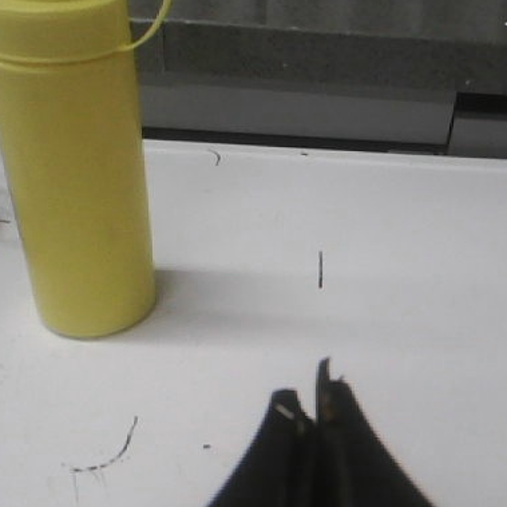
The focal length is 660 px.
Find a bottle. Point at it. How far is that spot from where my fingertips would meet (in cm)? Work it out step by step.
Where the fingertips would meet: at (317, 438), depth ≈ 11.7 cm
Bottle: at (51, 22), depth ≈ 24.9 cm
Forward = object depth - fingertip depth = 24.9 - 11.7 = 13.2 cm
Right of the fingertips ≈ -9.7 cm
Down from the fingertips ≈ -12.0 cm
Total distance = √(forward² + right² + down²) = √(13.2² + (-9.7)² + (-12.0)²) = 20.3 cm
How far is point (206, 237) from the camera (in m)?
0.42
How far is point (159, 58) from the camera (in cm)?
48.9
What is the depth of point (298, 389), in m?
0.32
